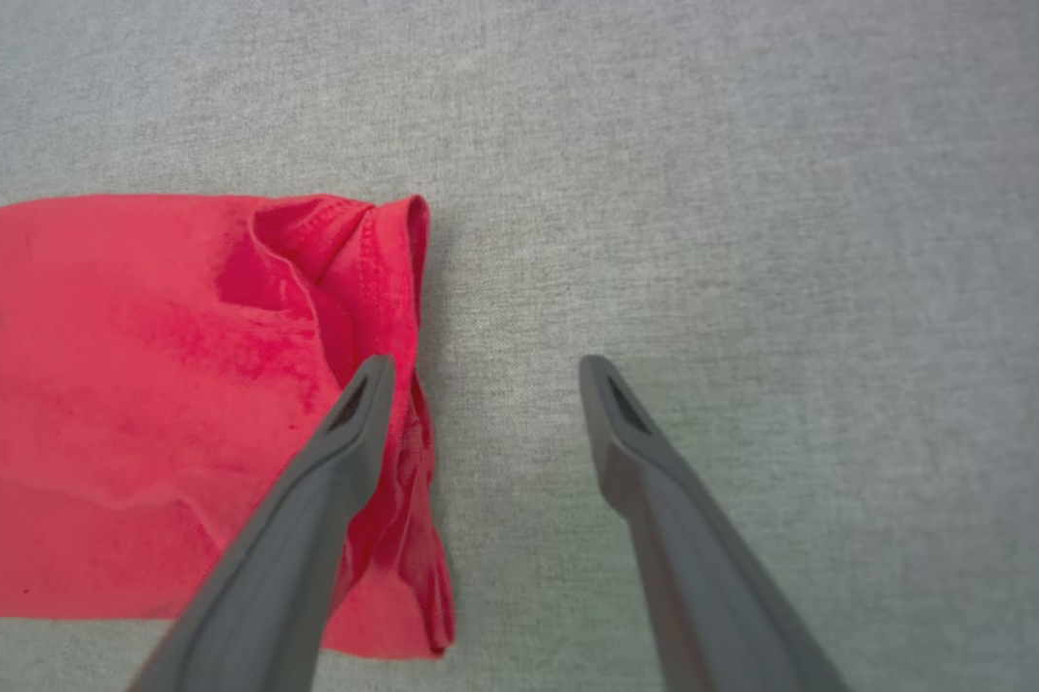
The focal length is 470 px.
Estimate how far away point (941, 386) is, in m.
0.114
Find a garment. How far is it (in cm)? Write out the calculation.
Pixel: (119, 338)
Edge pixels: (159, 197), (159, 617)
Size in pixels = 617 − 197 = 420 px
True size ≈ 13.3 cm
Depth = focal length × true size / size in pixels = 470 × 13.3 / 420 = 14.9 cm
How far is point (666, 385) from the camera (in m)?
0.126
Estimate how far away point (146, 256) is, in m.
0.143
